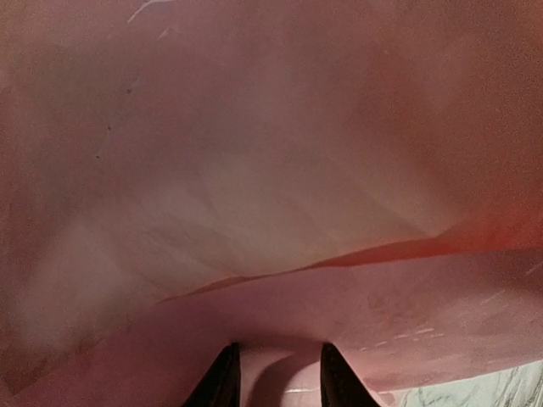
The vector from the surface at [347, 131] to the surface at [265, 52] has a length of 0.05m.
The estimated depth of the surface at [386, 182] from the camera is 0.10m.
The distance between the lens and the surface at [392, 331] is 0.10m.
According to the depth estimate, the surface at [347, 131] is 0.11m from the camera.
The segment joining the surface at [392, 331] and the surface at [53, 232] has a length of 0.14m.
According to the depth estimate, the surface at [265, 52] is 0.10m from the camera.
